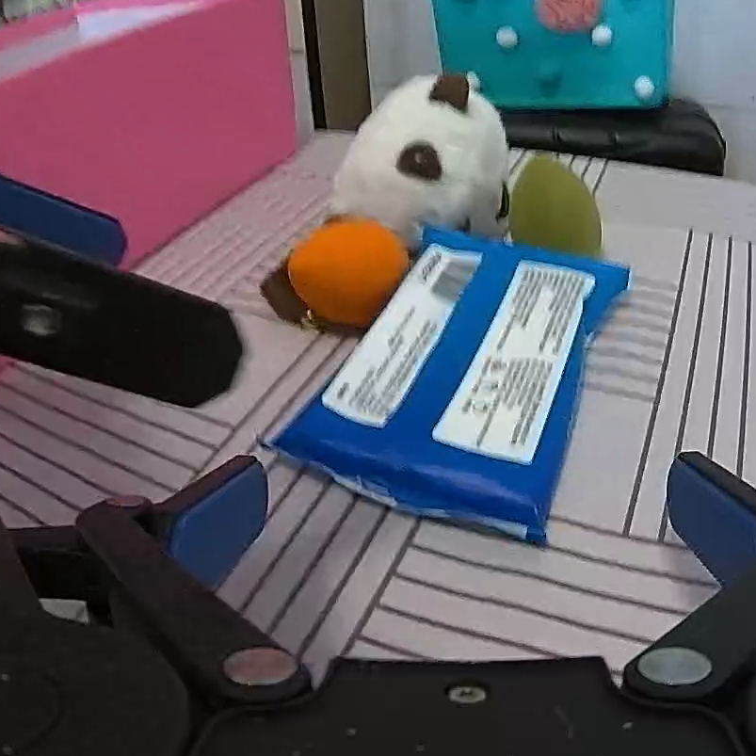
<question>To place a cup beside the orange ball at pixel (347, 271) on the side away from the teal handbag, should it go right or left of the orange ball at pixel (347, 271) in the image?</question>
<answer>Left.</answer>
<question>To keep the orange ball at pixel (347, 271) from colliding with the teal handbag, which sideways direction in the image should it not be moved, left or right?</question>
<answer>Right.</answer>
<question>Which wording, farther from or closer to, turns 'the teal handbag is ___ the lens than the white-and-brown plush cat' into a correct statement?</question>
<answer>Farther from.</answer>
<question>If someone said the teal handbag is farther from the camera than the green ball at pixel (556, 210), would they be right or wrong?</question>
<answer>Right.</answer>
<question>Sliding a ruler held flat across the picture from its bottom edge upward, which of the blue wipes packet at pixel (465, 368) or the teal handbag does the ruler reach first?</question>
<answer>The blue wipes packet.</answer>
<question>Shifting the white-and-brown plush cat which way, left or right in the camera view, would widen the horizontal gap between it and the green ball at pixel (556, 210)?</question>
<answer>Left.</answer>
